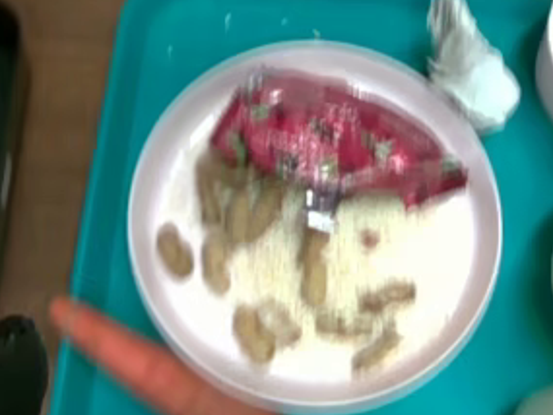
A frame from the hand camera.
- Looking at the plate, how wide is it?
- ~0.185 m
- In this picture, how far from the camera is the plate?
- ~0.288 m
